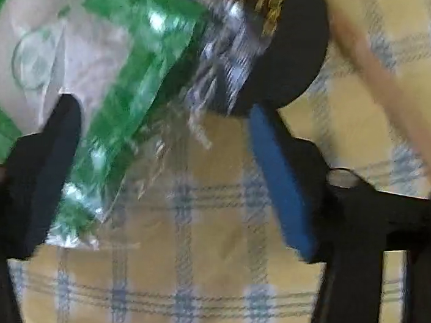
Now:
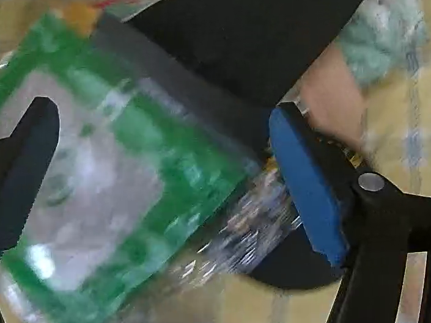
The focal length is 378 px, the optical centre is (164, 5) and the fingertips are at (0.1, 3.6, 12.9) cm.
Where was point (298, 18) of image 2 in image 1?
out of view
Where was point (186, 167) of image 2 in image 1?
[150, 16]
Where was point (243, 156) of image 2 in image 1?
out of view
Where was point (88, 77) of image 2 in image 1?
out of view
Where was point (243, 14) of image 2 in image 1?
out of view
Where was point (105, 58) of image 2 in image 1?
out of view
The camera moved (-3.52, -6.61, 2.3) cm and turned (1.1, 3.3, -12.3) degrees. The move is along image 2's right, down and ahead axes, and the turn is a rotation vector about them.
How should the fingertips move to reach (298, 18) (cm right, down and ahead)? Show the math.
Same point in image 1: out of view, so can't triangulate
Depth by eye ≈ 17.4 cm
Right of the camera ≈ 6.5 cm
Down from the camera ≈ 0.6 cm
From the fingertips = (right, down, depth) − fingertips = (6.5, 0.6, 17.4) − (0.1, 3.6, 12.9) = (6.4, -3.0, 4.5) cm
Between the fingers? no
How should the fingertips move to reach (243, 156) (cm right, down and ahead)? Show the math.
Same point in image 1: out of view, so can't triangulate
Depth by eye ≈ 14.3 cm
Right of the camera ≈ 3.3 cm
Down from the camera ≈ 6.2 cm
From the fingertips = (right, down, depth) − fingertips = (3.3, 6.2, 14.3) − (0.1, 3.6, 12.9) = (3.2, 2.6, 1.4) cm
Between the fingers? no
